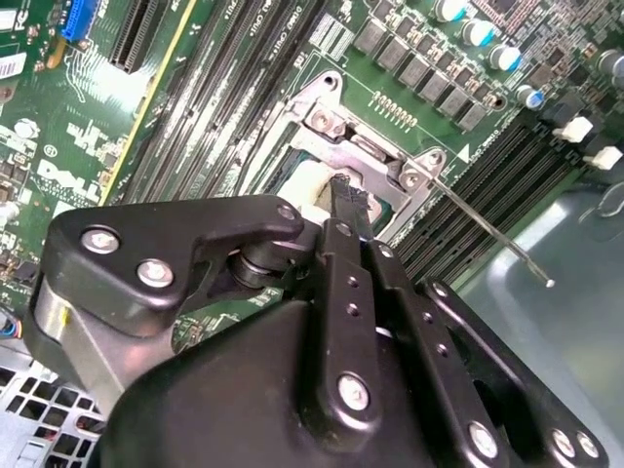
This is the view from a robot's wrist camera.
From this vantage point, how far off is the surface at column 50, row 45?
126 mm

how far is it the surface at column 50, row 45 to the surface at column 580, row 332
215 mm

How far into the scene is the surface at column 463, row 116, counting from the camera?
152 mm

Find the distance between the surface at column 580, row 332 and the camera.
147 mm

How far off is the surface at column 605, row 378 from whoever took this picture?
133 mm

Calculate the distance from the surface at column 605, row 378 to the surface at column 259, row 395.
133 mm

